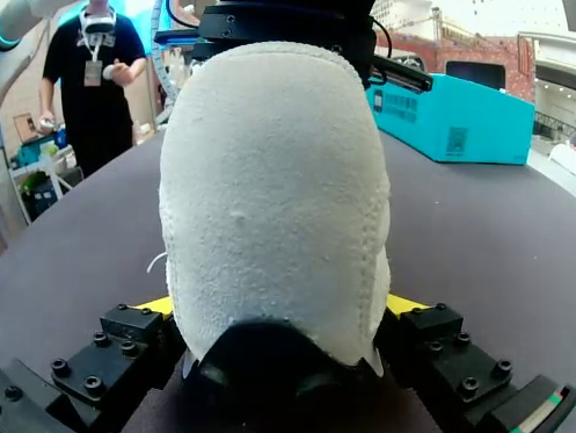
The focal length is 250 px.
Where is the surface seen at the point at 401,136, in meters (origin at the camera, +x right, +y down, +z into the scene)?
(0.229, -0.158, 0.434)

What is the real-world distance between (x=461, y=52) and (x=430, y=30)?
3.134ft

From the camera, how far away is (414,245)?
17.2cm

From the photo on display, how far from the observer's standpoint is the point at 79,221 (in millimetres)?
223

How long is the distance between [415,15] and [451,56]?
1395 millimetres

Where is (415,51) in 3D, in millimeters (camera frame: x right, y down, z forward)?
(3336, -4192, 4601)

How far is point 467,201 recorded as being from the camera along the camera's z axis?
226 mm

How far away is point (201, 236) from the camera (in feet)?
0.17

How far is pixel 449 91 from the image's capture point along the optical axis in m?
0.27

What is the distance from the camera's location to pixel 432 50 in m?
4.27

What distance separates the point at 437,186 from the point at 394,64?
0.23m

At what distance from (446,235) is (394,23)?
720.2cm

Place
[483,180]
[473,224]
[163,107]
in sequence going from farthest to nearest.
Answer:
[163,107] > [483,180] > [473,224]

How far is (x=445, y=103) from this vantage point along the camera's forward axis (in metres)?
0.29

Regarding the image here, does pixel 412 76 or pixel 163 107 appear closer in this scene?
pixel 412 76

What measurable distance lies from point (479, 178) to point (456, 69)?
6522mm

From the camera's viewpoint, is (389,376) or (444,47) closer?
(389,376)

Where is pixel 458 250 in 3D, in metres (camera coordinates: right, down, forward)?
(0.137, 0.028, 0.161)

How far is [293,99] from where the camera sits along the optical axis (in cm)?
5.0

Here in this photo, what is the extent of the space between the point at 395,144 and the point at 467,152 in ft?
0.47

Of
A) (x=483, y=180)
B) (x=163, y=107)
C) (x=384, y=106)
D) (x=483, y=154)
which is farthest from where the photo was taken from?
(x=163, y=107)

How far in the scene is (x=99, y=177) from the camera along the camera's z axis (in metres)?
0.36

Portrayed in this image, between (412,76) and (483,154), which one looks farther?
(483,154)
